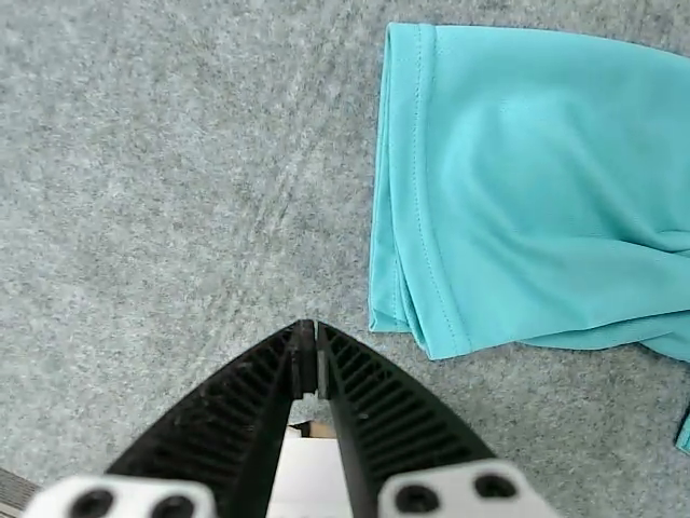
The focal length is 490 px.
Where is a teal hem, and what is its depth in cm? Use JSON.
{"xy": [410, 260], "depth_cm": 22.8}
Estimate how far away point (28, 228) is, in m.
0.235
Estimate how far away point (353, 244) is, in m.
0.234
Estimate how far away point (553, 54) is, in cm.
21.1
